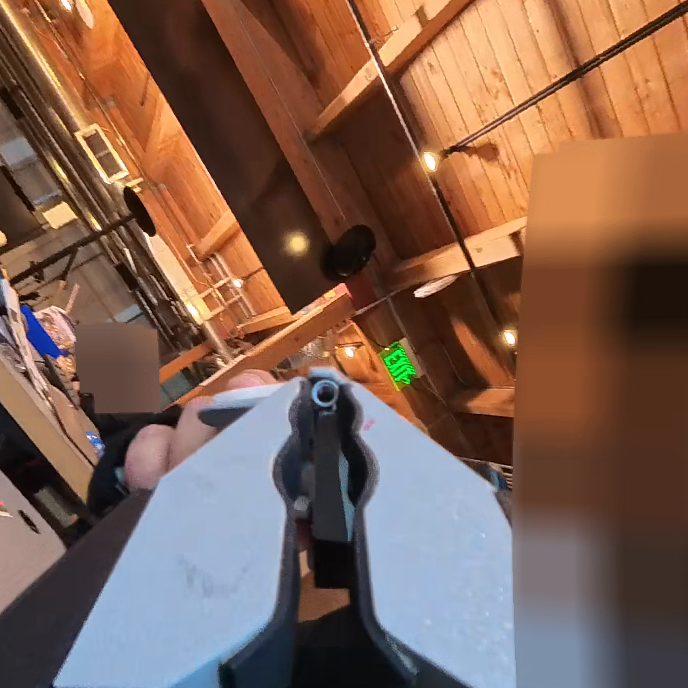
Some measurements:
Comparing the point at [685, 107] with the point at [333, 243], the object at greater depth is the point at [333, 243].
A string stretched from the point at [437, 234] to the point at [358, 102] would measure 1.0 meters.
The distance between the lens and the point at [437, 234] is 4.3 meters.
The point at [685, 107] and the point at [470, 125] are 1.2 meters apart.
The point at [514, 53] lies at a distance from the point at [119, 476] of about 3.4 meters.
The image puts the point at [514, 53] at a depth of 3.2 meters.
